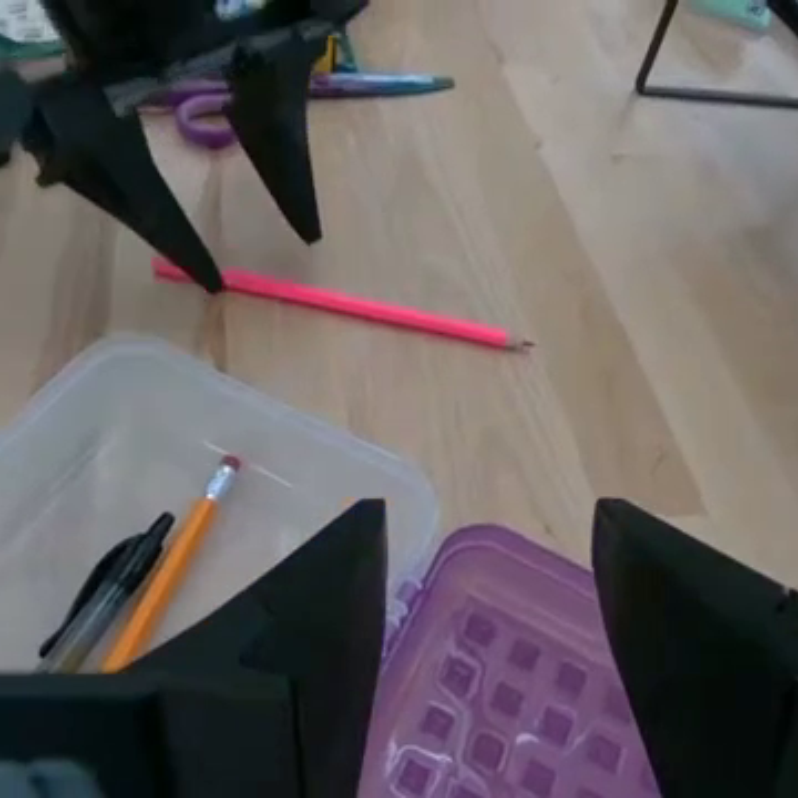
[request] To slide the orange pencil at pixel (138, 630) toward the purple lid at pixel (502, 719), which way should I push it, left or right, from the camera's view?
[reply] right
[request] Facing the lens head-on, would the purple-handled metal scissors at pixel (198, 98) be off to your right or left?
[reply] right
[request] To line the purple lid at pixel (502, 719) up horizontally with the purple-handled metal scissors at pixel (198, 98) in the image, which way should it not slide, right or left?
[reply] right
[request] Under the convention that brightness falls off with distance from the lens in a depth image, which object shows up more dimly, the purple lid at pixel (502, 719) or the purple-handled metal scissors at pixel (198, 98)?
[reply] the purple-handled metal scissors
